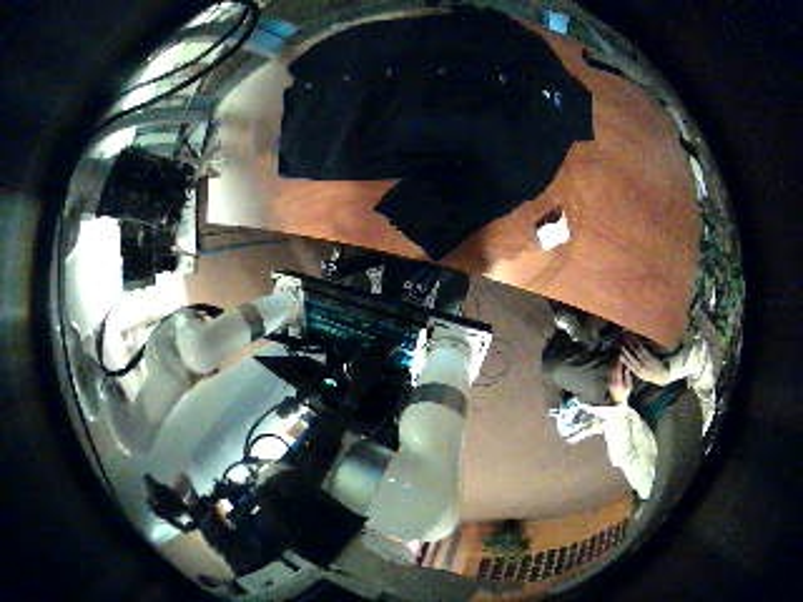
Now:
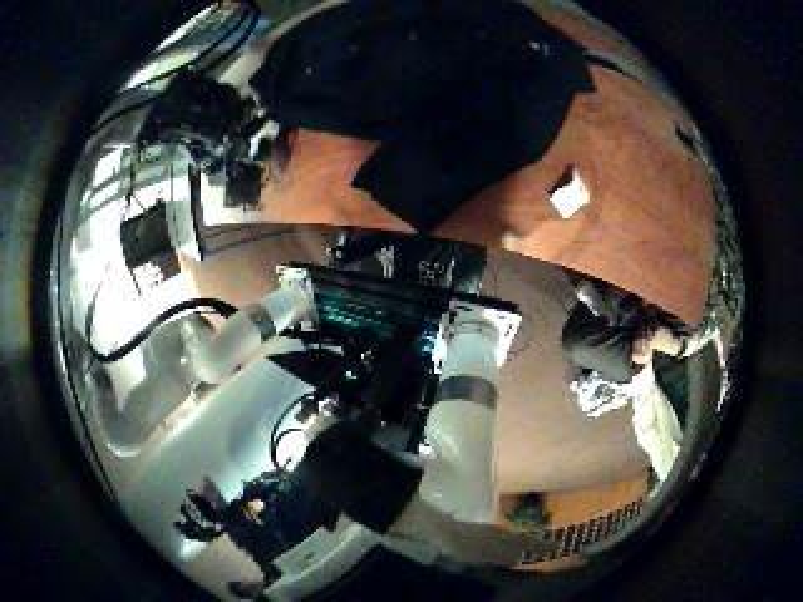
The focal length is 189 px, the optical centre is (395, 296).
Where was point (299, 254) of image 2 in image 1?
[293, 264]
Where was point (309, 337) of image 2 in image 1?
[295, 343]
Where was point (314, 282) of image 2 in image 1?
[306, 291]
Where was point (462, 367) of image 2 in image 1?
[436, 378]
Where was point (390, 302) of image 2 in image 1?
[374, 315]
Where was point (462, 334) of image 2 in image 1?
[439, 349]
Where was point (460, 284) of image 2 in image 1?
[443, 305]
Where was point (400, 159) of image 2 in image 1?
[395, 191]
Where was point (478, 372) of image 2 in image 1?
[450, 383]
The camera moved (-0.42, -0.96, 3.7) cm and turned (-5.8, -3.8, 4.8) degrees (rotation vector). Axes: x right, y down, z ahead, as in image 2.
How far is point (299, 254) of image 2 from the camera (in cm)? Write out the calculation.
Match in image 1: (293, 264)
Lens distortion: too large to triangulate
Depth by eye: about 138.9 cm
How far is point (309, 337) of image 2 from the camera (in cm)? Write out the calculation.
Match in image 1: (295, 343)
Lens distortion: too large to triangulate
Depth by eye: about 51.5 cm
